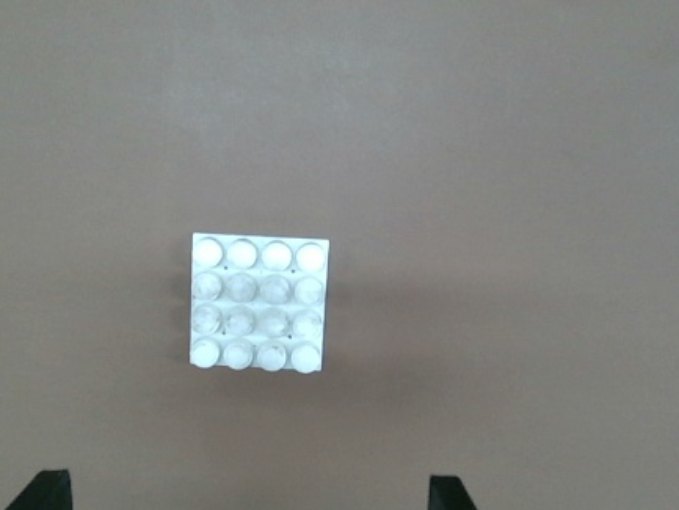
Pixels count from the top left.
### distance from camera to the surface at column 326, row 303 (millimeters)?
583 mm

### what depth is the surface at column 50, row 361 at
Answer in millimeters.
573 mm

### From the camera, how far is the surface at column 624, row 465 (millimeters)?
625 mm

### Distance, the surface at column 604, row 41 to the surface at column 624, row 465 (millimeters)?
411 mm

